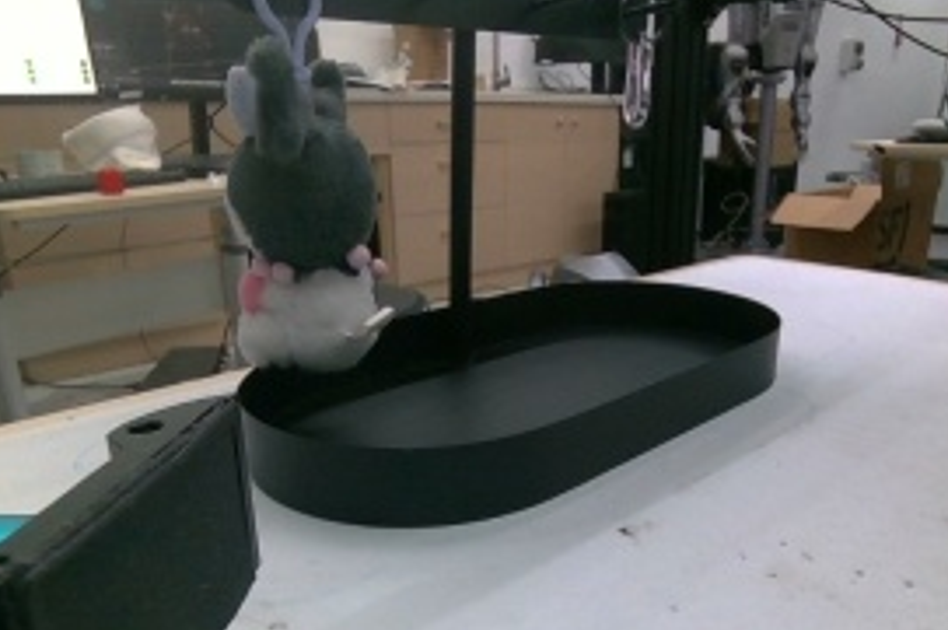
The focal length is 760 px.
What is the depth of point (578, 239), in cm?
349.3
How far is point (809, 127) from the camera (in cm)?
366.9
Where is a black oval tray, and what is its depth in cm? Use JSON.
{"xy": [508, 393], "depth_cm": 38.6}
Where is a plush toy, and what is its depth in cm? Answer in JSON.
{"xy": [306, 197], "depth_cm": 29.1}
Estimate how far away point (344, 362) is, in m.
0.324
